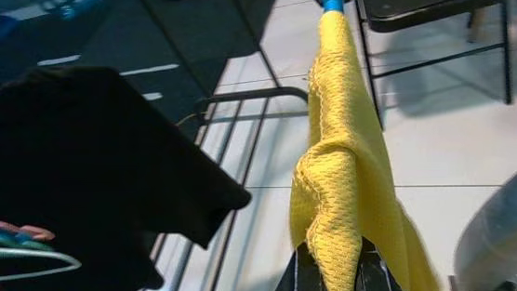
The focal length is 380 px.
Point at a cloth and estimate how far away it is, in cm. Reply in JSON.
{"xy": [344, 200], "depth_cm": 8.9}
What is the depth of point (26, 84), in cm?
44.0
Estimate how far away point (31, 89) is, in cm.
44.6
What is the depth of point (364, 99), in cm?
11.8
